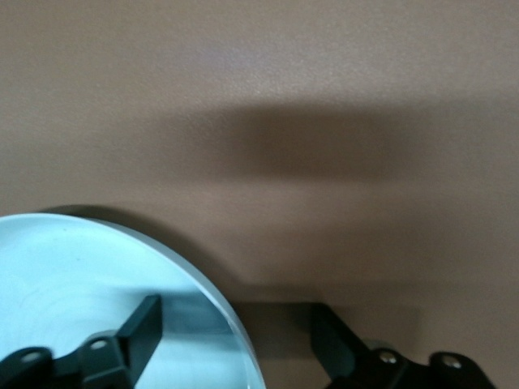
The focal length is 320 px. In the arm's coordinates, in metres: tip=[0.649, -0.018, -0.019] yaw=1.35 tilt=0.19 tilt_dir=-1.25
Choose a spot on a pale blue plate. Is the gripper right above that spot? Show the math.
Pale blue plate: at (76, 275)
Spot straight below the gripper: (240, 309)
Error right in the picture ≈ -0.077 m
Error up in the picture ≈ 0.024 m
Picture right, in the arm's axes = (cos(yaw), sin(yaw)) = (cos(1.35), sin(1.35)) = (0.219, 0.976)
Picture up, in the arm's axes = (-sin(yaw), cos(yaw)) = (-0.976, 0.219)
Move = error right · picture right + error up · picture up = -0.077 · (0.219, 0.976) + 0.024 · (-0.976, 0.219) = (-0.040, -0.070) m
New position = tip + move = (0.649, -0.018) + (-0.040, -0.070) = (0.609, -0.088) m
Length of the move = √((-0.040)² + (-0.070)²) = 0.081 m
Lined up (within 0.02 m)? 0.081 ≥ 0.02, so no
